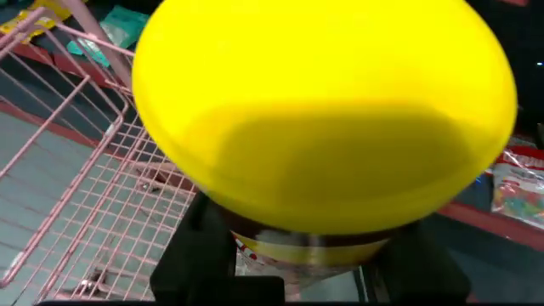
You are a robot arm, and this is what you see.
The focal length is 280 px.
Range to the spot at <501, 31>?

Approx. 54.6 cm

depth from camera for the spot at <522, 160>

Approx. 57.8 cm

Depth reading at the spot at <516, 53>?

Approx. 57.1 cm

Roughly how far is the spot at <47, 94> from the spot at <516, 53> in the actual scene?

Approx. 154.6 cm

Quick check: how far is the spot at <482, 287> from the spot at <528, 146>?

Approx. 52.6 cm

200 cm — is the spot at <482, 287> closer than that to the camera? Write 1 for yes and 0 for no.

1

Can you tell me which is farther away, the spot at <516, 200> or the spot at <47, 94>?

The spot at <47, 94>

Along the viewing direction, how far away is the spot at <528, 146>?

Approx. 60.7 cm

